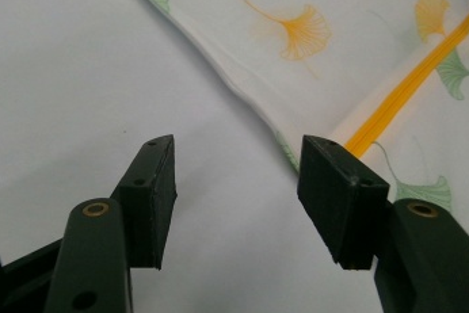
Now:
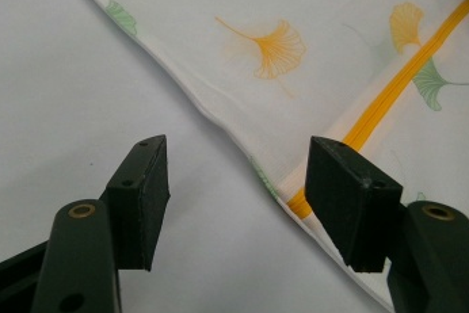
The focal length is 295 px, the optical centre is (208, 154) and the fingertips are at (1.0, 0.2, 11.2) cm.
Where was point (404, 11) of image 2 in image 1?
[430, 1]
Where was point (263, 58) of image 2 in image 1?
[289, 40]
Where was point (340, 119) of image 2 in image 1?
[364, 103]
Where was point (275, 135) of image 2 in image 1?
[300, 114]
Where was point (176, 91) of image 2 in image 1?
[206, 67]
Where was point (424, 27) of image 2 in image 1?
[450, 18]
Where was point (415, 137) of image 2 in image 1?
[437, 124]
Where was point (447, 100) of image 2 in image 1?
out of view
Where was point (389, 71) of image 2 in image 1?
[413, 58]
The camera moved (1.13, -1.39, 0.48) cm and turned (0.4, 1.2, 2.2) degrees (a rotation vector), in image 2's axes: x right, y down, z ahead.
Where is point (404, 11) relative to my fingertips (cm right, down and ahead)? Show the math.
In image 1: (430, 1)
Lens distortion: small
With the camera's turn undone = (430, 1) rotated by (-0.4, -1.2, -2.2) degrees = (414, -2)
Parallax in y = -2 − 11 = -13 px
Pixels from centre = -2 − 154 = -156 px
Depth = (focal length × move down − pixels from centre × move ahead) ÷ parallax = (295 × (-1.39) − (-156) × 0.48) ÷ (-13) = (-410.05 − (-74.88)) ÷ (-13) = -335.17 ÷ (-13) = 25.8 cm
Right of the camera ≈ 17.3 cm
Down from the camera ≈ -12.7 cm
Offset = (right, down, depth) − fingertips = (17.3, -12.7, 25.8) − (1.0, 0.2, 11.2) = (16.3, -12.9, 14.6) cm
Between the fingers? no
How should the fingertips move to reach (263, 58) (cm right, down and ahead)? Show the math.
In image 1: (289, 40)
Lens distortion: small
With the camera's turn undone = (289, 40) rotated by (-0.4, -1.2, -2.2) degrees = (278, 40)
Parallax in y = 40 − 58 = -18 px
Pixels from centre = 40 − 154 = -114 px
Depth = (focal length × move down − pixels from centre × move ahead) ÷ parallax = (295 × (-1.39) − (-114) × 0.48) ÷ (-18) = (-410.05 − (-54.72)) ÷ (-18) = -355.33 ÷ (-18) = 19.7 cm
Right of the camera = (x − centre x) × depth ÷ focal length = (263 − 208) × 19.7 ÷ 295 = 3.7 cm
Down from the camera = (y − centre y) × depth ÷ focal length = (58 − 154) × 19.7 ÷ 295 = -6.4 cm
Offset = (right, down, depth) − fingertips = (3.7, -6.4, 19.7) − (1.0, 0.2, 11.2) = (2.7, -6.6, 8.5) cm
Between the fingers? no
